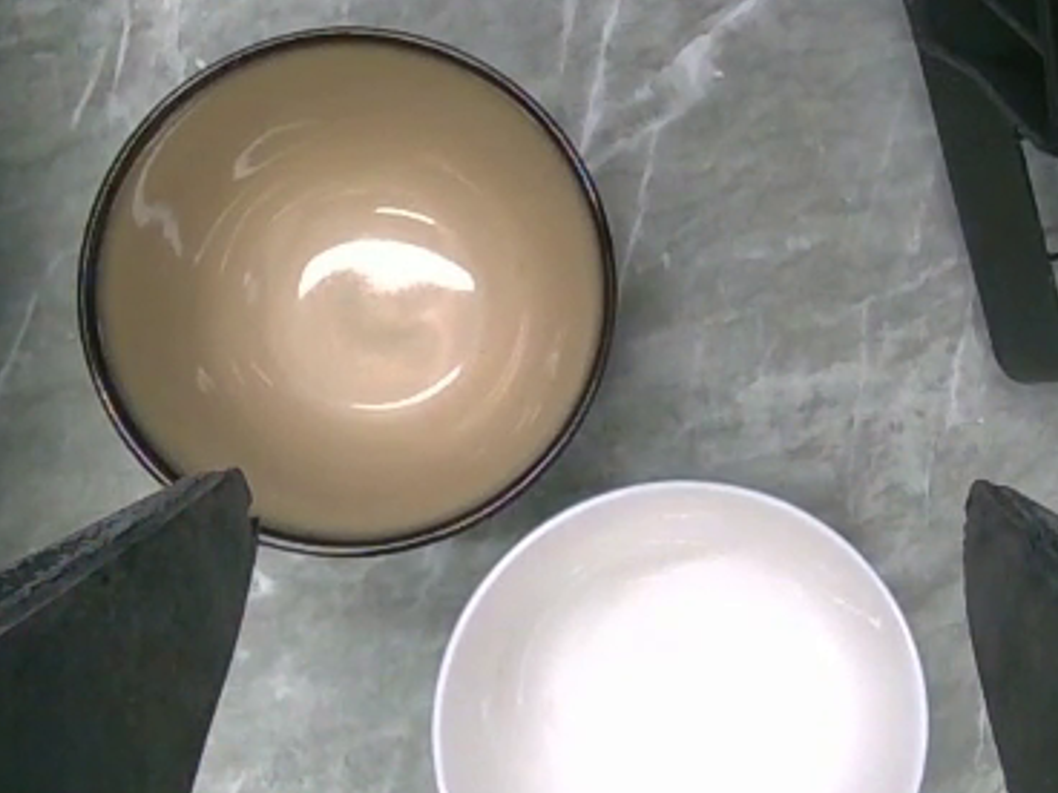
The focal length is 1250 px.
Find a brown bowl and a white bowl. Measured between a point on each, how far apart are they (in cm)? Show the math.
Brown bowl: pixel (346, 254), depth ≈ 34.3 cm
White bowl: pixel (677, 685), depth ≈ 35.1 cm
Difference across the image ≈ 15.2 cm
Depth difference = 35.1 − 34.3 = 0.8 cm
Distance = √(difference across the image² + depth difference²) = √(15.2² + 0.8²) = 15.2 cm
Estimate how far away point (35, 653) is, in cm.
9.8
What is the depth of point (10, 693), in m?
0.094
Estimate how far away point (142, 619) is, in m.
0.117
